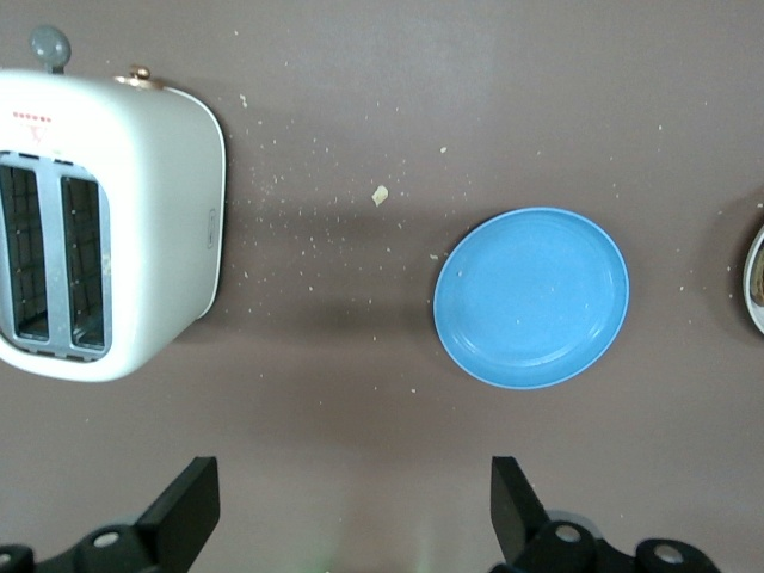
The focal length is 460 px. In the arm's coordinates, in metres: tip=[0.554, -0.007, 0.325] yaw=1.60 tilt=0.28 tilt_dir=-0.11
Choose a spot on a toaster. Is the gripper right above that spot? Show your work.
Toaster: pixel (112, 164)
Where the gripper would land: (387, 236)
Error right in the picture ~ -0.172 m
Error up in the picture ~ 0.092 m
Picture right, in the arm's axes = (cos(yaw), sin(yaw)) = (cos(1.60), sin(1.60)) = (-0.029, 1.000)
Picture up, in the arm's axes = (-sin(yaw), cos(yaw)) = (-1.000, -0.029)
Move = error right * picture right + error up * picture up = -0.172 * (-0.029, 1.000) + 0.092 * (-1.000, -0.029) = (-0.087, -0.175) m
Target = tip + move = (0.554, -0.007) + (-0.087, -0.175) = (0.467, -0.182) m
Length of the move = sqrt((-0.087)**2 + (-0.175)**2) = 0.195 m
Lined up (within 0.02 m)? 0.195 >= 0.02, so no
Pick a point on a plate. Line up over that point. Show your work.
Plate: pixel (531, 291)
Where the gripper would land: (387, 236)
Error right in the picture ~ 0.151 m
Error up in the picture ~ -0.061 m
Picture right, in the arm's axes = (cos(yaw), sin(yaw)) = (cos(1.60), sin(1.60)) = (-0.029, 1.000)
Picture up, in the arm's axes = (-sin(yaw), cos(yaw)) = (-1.000, -0.029)
Move = error right * picture right + error up * picture up = 0.151 * (-0.029, 1.000) + (-0.061) * (-1.000, -0.029) = (0.057, 0.153) m
Target = tip + move = (0.554, -0.007) + (0.057, 0.153) = (0.611, 0.146) m
Length of the move = sqrt(0.057**2 + 0.153**2) = 0.163 m
Lined up before moving (within 0.02 m)? 0.163 >= 0.02, so no
